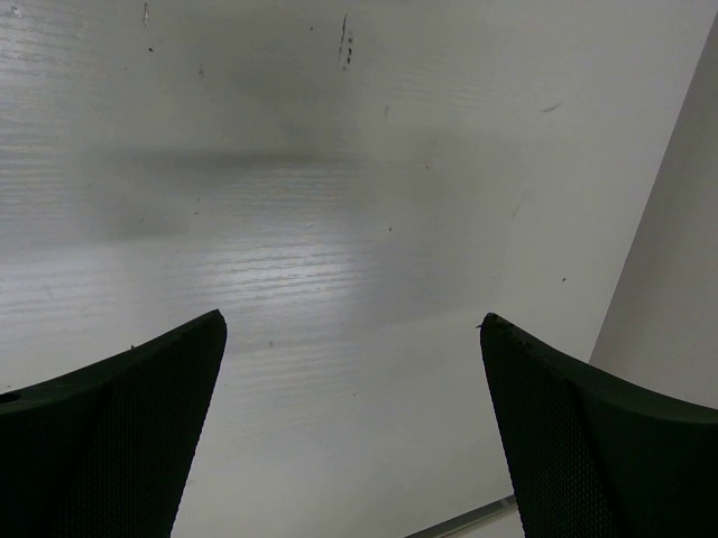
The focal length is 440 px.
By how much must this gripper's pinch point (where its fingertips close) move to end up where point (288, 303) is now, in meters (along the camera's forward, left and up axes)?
(0.060, 0.032, 0.001)

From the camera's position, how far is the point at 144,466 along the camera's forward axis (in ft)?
0.317

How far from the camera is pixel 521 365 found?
0.109m

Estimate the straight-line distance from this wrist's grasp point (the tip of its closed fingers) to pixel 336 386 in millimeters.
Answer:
106

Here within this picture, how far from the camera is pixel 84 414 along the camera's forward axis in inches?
3.00

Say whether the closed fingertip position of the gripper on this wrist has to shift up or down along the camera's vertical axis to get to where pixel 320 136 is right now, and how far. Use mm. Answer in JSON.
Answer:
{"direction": "up", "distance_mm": 73}

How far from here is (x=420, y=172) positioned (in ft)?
0.692

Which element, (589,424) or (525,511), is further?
(525,511)

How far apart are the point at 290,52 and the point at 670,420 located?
0.163m

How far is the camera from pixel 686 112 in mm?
276

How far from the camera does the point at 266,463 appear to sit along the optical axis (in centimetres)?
24.4

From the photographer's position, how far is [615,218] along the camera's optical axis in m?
0.290

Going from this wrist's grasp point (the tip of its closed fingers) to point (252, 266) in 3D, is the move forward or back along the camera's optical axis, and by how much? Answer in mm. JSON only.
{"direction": "forward", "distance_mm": 44}

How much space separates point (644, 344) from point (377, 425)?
22.1cm

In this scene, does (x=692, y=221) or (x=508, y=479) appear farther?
(x=508, y=479)

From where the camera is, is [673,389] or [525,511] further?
[673,389]

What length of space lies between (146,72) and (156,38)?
0.038 ft

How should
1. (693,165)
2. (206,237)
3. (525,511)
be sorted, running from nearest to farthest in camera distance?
(525,511), (206,237), (693,165)

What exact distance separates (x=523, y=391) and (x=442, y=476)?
9.93 inches

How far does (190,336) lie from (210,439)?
0.125m

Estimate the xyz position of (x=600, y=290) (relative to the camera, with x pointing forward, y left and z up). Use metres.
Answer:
(0.316, -0.168, -0.018)

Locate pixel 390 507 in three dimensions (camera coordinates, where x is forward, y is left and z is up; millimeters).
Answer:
(313, -16, -173)

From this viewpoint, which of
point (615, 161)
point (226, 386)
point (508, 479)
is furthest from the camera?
point (508, 479)

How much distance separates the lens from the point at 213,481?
0.766 ft

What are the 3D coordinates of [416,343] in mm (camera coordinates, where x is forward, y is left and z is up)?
(257, -28, -45)

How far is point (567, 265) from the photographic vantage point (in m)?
0.288

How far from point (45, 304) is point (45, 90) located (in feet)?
0.253
